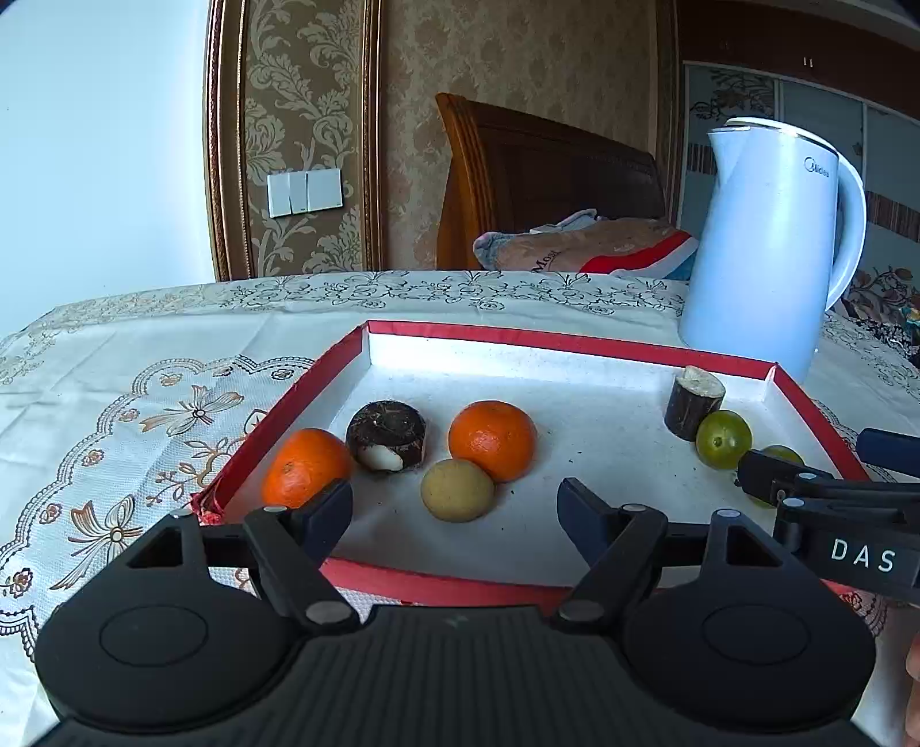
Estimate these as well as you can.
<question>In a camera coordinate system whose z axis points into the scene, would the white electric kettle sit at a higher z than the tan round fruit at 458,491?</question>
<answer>Yes</answer>
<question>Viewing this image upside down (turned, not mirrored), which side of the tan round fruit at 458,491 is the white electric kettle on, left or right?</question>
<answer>Left</answer>
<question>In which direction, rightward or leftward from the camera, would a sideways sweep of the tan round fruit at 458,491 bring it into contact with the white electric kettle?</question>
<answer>Rightward</answer>
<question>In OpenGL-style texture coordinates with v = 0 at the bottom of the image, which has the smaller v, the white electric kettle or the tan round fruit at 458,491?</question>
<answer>The tan round fruit</answer>
